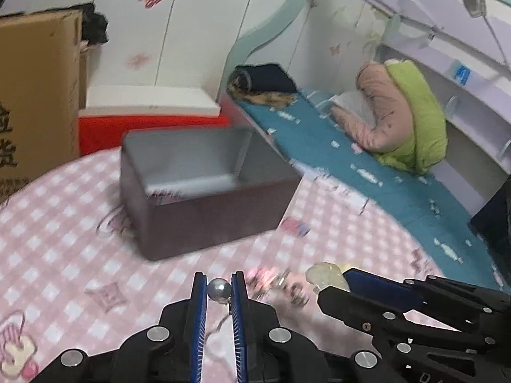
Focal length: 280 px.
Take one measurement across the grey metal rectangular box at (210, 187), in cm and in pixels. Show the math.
Physical size ~ 11.6 cm
Edges: (195, 128), (225, 243)
Size in pixels = sqrt((225 - 195)**2 + (243 - 128)**2) = 119 px
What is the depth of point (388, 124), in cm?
121.7
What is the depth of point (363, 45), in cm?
158.6
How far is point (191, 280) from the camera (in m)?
0.222
